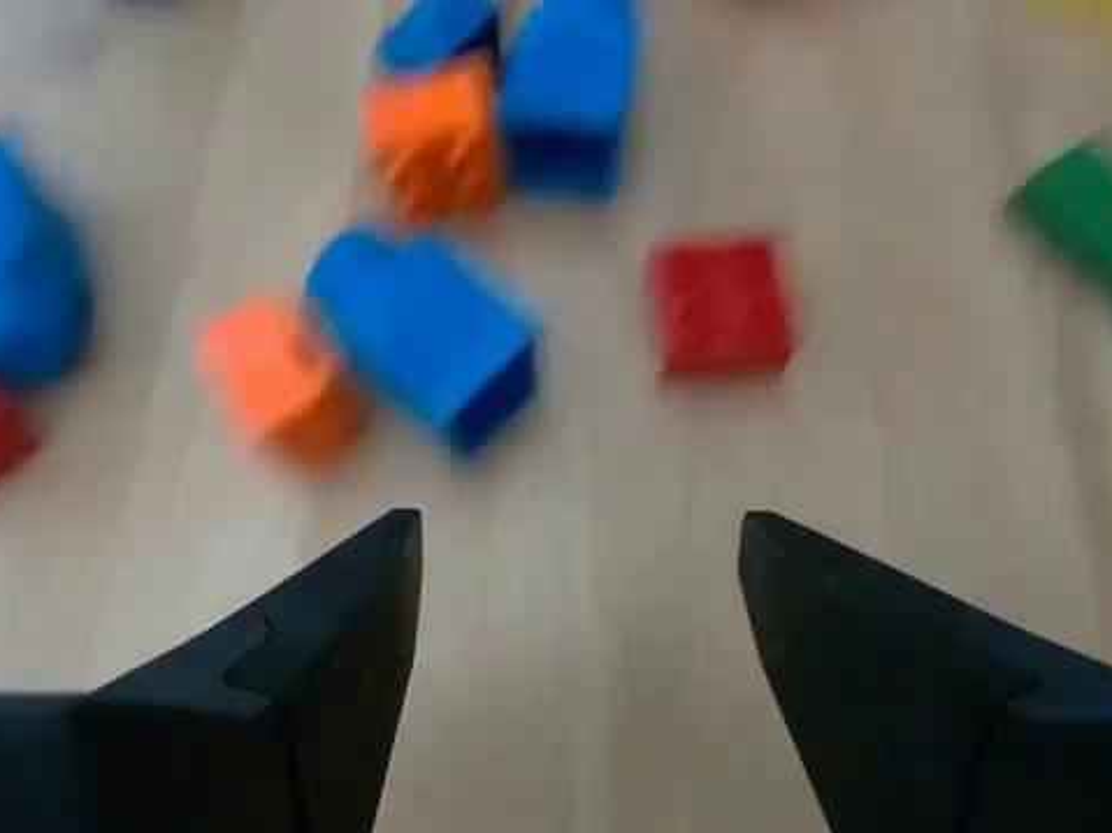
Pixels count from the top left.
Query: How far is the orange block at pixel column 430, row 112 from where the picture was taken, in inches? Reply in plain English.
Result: In camera coordinates, the orange block at pixel column 430, row 112 has a depth of 7.4 inches.
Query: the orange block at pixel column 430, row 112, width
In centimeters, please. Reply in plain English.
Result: To fit around the orange block at pixel column 430, row 112, the fingers should spread 3.3 centimeters.
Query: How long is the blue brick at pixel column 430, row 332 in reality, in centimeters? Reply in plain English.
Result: A ruler laid along the blue brick at pixel column 430, row 332 would read about 6.0 centimeters.
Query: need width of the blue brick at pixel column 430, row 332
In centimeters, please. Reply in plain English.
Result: The span of the blue brick at pixel column 430, row 332 from edge to edge is 3.6 centimeters.
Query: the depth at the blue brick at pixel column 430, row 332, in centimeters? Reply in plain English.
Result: The blue brick at pixel column 430, row 332 is at a depth of 16.9 centimeters.
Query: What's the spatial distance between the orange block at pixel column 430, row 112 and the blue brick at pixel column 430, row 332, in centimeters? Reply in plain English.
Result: The real-world distance between the orange block at pixel column 430, row 112 and the blue brick at pixel column 430, row 332 is approximately 6.1 centimeters.
